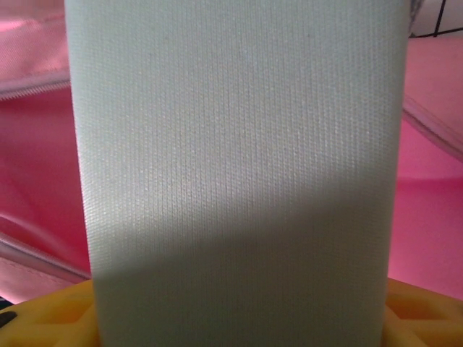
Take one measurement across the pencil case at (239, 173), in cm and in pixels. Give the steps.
Real size ≈ 5.9 cm
Opposite edges: (80, 172), (395, 174)
Size in pixels = √((395 − 80)² + (174 − 172)²) = 315 px
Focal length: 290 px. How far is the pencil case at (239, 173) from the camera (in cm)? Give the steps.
Distance = focal length × real size ÷ size in pixels = 290 × 5.9 ÷ 315 = 5.4 cm
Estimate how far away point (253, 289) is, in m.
0.054
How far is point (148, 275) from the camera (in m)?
0.055
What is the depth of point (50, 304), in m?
0.067
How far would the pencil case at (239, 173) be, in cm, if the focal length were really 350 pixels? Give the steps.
Distance = focal length × real size ÷ size in pixels = 350 × 5.9 ÷ 315 = 6.6 cm
